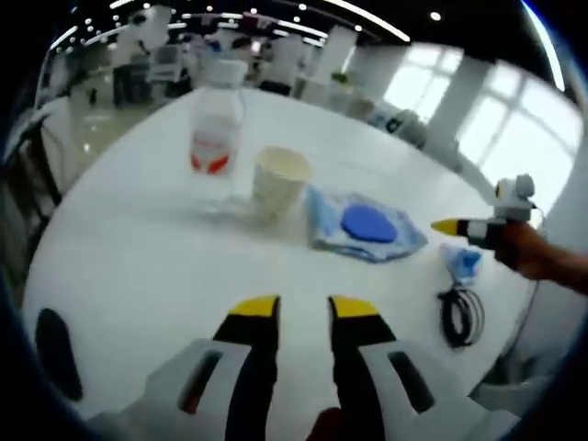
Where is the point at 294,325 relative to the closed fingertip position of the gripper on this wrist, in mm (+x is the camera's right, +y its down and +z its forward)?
(-4, 54, 41)

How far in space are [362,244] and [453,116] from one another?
10.102ft

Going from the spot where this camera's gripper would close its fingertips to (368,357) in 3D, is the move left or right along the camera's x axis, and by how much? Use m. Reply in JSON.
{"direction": "right", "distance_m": 0.023}

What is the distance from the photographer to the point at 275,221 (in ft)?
0.810

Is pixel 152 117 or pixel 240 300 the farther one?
pixel 152 117

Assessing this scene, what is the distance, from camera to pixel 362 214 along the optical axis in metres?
0.303

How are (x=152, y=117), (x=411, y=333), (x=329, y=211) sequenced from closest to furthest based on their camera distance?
(x=411, y=333), (x=329, y=211), (x=152, y=117)

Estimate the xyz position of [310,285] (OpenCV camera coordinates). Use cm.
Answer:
(1.0, 7.5, 20.3)

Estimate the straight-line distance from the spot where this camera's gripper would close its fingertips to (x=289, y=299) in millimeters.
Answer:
68

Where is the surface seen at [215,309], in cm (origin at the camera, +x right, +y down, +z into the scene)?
(-7.8, 8.4, 15.1)

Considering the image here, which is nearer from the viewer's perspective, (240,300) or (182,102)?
(240,300)

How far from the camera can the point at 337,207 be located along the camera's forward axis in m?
0.297

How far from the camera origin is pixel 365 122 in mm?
2559

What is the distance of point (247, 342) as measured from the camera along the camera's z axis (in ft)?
0.220

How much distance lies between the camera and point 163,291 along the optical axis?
0.461 ft

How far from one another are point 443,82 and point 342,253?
3686 millimetres

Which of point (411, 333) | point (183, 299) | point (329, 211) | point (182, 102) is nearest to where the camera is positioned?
point (183, 299)

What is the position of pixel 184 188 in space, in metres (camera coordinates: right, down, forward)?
(-0.163, -0.038, 0.235)

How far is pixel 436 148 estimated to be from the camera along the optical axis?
1.191m

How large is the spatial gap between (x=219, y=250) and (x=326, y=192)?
0.191m

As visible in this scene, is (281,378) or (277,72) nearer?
(281,378)

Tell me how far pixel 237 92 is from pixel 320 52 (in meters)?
5.609

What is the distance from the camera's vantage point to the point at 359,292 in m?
0.214

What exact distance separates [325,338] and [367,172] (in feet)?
1.331

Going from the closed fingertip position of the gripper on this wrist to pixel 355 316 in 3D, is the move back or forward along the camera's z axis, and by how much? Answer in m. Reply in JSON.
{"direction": "back", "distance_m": 0.052}

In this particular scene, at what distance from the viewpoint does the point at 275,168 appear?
20.7 cm

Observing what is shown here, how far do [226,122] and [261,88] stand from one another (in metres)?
2.425
